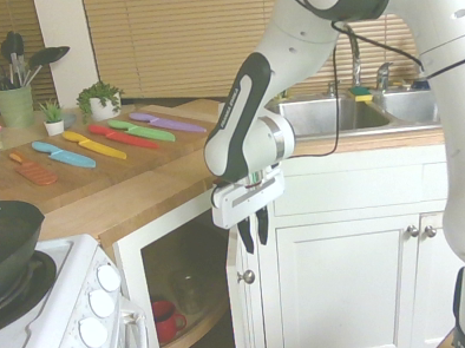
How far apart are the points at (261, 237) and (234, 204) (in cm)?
14.3
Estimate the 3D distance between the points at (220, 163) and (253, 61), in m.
0.19
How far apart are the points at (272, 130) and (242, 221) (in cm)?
24.3
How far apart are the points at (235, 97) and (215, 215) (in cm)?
29.7
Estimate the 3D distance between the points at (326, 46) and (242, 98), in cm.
15.4
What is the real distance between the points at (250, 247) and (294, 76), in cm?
46.1
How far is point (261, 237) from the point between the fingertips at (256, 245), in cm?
2.2
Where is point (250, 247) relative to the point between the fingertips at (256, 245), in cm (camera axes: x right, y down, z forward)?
-1.3, -0.2, -2.3
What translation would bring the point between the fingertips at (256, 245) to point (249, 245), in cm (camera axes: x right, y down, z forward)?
-1.6, -0.4, -2.3
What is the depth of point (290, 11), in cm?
66.7
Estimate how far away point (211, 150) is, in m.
0.83
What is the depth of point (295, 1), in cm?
65.7
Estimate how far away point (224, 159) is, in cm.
81.0
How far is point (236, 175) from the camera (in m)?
0.82
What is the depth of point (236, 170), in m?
0.81
